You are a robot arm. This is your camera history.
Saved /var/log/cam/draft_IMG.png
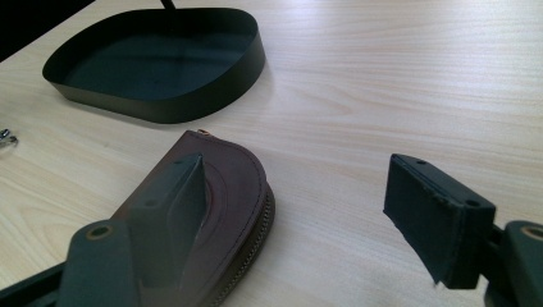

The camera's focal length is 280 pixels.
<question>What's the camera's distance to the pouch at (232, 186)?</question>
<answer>From where the picture was taken, the pouch at (232, 186) is about 156 millimetres away.</answer>
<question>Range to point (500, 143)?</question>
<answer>In camera coordinates, point (500, 143) has a depth of 170 millimetres.</answer>
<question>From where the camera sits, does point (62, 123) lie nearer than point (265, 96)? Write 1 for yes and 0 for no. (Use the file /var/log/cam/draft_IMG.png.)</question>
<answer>0</answer>
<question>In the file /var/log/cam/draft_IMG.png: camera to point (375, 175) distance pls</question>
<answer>The distance from the camera to point (375, 175) is 177 millimetres.</answer>
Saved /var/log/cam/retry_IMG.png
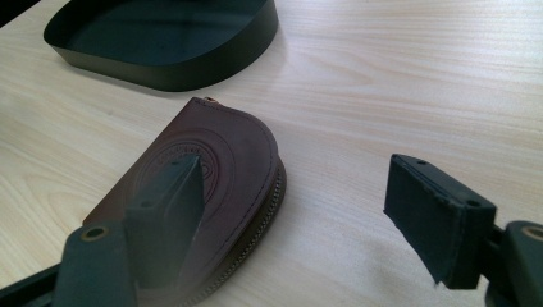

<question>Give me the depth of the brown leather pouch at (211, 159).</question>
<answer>Looking through the camera, the brown leather pouch at (211, 159) is about 149 millimetres away.</answer>
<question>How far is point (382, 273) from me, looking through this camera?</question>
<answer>From the viewpoint of this photo, point (382, 273) is 131 millimetres away.</answer>
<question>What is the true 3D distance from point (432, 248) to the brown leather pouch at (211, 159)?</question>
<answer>The direct distance between point (432, 248) and the brown leather pouch at (211, 159) works out to 107 millimetres.</answer>
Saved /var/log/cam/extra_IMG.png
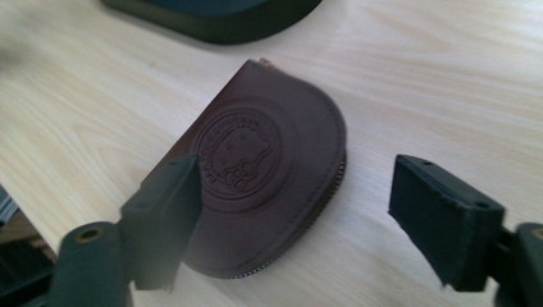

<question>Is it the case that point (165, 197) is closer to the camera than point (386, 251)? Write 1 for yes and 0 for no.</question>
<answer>1</answer>
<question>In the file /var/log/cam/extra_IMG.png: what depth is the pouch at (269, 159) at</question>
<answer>The picture puts the pouch at (269, 159) at a depth of 137 millimetres.</answer>
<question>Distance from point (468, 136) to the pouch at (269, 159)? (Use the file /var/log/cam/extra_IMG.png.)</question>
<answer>The direct distance between the pouch at (269, 159) and point (468, 136) works out to 108 millimetres.</answer>
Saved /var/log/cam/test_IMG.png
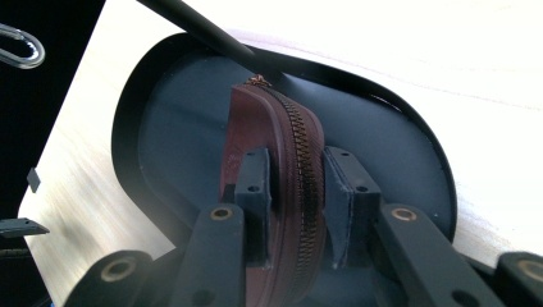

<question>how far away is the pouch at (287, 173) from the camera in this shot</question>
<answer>The pouch at (287, 173) lies at roughly 111 millimetres from the camera.</answer>
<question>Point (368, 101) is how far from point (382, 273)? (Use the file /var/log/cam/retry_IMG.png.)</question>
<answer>Going straight from point (382, 273) to point (368, 101) covers 109 millimetres.</answer>
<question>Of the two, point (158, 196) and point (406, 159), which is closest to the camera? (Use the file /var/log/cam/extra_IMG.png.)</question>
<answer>Depth-wise, of point (158, 196) and point (406, 159), the nearer is point (158, 196).</answer>
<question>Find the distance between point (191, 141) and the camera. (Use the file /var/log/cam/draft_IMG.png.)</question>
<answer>Seen from the camera, point (191, 141) lies at a depth of 184 millimetres.</answer>
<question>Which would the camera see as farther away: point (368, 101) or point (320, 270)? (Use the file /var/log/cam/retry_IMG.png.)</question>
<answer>Between point (368, 101) and point (320, 270), the more distant from the lens is point (368, 101).</answer>
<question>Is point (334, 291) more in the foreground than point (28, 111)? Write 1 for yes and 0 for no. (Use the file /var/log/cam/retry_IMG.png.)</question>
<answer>1</answer>
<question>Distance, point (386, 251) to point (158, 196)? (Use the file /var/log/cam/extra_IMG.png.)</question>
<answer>In the real scene, point (386, 251) and point (158, 196) are separated by 115 millimetres, point to point.</answer>
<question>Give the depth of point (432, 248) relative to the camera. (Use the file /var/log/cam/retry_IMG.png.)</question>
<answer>The distance between the camera and point (432, 248) comes out to 76 millimetres.</answer>
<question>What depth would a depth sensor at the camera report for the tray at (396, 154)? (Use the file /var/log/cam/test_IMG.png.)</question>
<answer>The camera is separated from the tray at (396, 154) by 159 millimetres.</answer>
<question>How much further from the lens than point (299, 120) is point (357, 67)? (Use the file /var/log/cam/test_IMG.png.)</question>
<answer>From the camera, point (357, 67) is more distant than point (299, 120) by 64 millimetres.</answer>
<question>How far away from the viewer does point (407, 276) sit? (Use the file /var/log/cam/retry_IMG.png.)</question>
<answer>Point (407, 276) is at a depth of 127 millimetres.</answer>
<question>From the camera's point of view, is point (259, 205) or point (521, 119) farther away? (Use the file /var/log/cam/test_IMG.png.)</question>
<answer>When point (521, 119) and point (259, 205) are compared by camera distance, the farther is point (521, 119).</answer>
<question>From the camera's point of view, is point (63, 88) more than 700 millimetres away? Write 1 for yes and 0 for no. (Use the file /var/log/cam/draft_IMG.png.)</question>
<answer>0</answer>
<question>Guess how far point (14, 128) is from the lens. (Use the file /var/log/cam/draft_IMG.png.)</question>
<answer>Relative to the camera, point (14, 128) sits at a depth of 319 millimetres.</answer>
